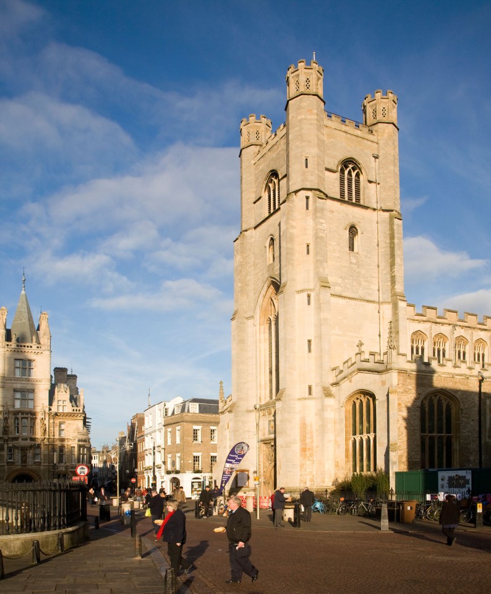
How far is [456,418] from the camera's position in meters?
37.3

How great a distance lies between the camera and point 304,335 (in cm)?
4212

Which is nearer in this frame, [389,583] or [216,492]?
[389,583]

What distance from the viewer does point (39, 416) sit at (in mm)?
63938

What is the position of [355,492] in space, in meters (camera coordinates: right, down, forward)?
(5.50, 9.73, 33.91)

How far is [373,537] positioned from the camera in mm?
21703

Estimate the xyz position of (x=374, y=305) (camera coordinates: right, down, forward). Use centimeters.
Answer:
(863, 56, 4553)

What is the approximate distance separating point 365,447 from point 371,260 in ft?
45.8

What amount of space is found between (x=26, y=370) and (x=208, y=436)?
19.0m

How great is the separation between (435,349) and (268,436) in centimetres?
1299

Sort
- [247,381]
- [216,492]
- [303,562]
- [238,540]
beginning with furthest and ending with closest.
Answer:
[247,381]
[216,492]
[303,562]
[238,540]

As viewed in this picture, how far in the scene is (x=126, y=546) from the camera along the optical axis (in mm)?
19719

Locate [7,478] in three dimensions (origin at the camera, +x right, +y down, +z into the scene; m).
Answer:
(-21.18, 16.13, 60.44)

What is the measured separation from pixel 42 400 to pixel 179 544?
54.6 m

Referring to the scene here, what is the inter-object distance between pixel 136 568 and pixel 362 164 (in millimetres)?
38010

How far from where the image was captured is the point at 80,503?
73.6 feet

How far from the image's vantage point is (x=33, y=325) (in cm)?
6781

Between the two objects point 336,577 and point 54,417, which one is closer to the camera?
point 336,577

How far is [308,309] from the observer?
42344 millimetres

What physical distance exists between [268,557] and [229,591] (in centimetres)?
486

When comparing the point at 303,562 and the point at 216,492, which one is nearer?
the point at 303,562

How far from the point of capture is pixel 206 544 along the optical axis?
66.1 feet

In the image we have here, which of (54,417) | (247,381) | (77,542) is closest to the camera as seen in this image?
(77,542)
